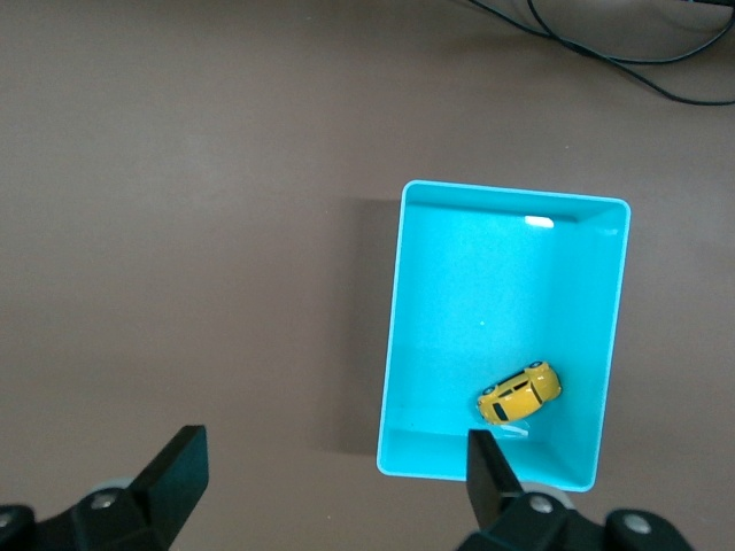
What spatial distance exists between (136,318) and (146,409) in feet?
0.40

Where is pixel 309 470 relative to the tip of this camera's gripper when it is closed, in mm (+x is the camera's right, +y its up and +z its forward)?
(-70, -197, 425)

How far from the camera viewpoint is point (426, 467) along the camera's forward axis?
19.53 inches

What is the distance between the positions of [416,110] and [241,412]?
0.45 metres

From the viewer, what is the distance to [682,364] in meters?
0.57

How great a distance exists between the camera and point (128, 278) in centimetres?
57.4

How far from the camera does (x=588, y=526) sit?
0.10m

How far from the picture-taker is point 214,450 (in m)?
0.59

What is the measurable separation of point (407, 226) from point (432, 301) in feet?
0.33

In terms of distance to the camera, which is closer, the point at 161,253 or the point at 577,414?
the point at 577,414

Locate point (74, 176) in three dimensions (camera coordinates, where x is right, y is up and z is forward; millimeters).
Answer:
(-381, 130, 567)

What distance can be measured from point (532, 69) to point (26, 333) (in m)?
0.74

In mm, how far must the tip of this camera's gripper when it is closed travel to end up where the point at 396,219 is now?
427

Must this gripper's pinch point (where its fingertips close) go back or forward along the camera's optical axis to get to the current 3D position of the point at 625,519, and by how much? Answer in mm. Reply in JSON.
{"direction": "back", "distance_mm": 67}

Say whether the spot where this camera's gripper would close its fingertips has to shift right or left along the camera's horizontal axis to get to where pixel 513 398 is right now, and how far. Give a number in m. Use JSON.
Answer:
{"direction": "right", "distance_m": 0.186}

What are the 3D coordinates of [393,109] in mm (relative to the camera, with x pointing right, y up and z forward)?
(29, 211, 557)

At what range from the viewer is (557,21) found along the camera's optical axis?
54.9 cm

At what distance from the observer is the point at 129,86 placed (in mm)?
559

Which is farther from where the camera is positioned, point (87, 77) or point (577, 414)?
point (87, 77)

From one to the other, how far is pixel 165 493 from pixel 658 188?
634 millimetres

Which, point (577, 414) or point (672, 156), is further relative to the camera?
point (672, 156)

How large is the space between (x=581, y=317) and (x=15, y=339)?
72.1 cm

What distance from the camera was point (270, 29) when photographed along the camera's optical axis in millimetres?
553

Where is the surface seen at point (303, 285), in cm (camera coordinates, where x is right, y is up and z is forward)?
(-8.5, -1.0, 57.3)

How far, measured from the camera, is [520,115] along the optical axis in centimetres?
55.6
